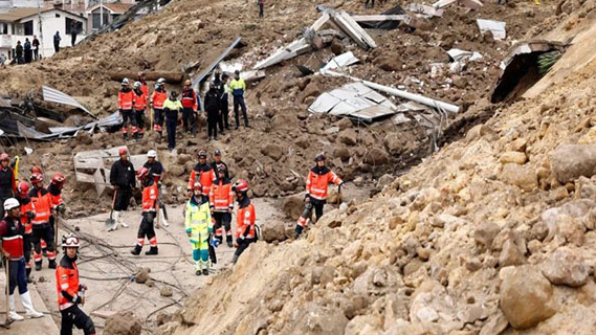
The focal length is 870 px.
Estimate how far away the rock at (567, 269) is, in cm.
521.9
